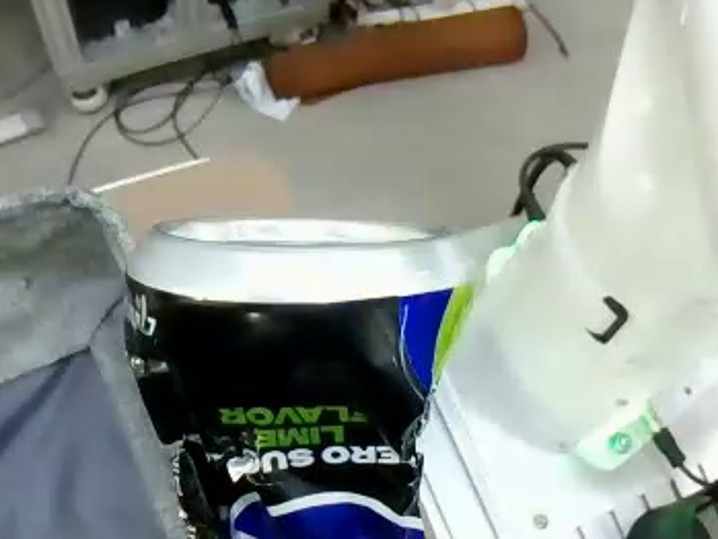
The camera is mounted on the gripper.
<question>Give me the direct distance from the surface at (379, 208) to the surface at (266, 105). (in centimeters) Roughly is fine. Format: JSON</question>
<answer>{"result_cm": 33}</answer>
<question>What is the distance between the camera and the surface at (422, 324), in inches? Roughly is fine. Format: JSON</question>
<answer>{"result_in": 4}</answer>
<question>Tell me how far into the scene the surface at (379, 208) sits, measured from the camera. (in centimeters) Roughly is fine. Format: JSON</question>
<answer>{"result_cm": 147}</answer>
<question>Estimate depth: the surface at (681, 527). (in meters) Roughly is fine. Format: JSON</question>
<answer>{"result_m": 0.33}</answer>
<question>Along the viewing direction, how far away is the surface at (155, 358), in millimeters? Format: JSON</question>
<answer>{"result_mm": 106}</answer>
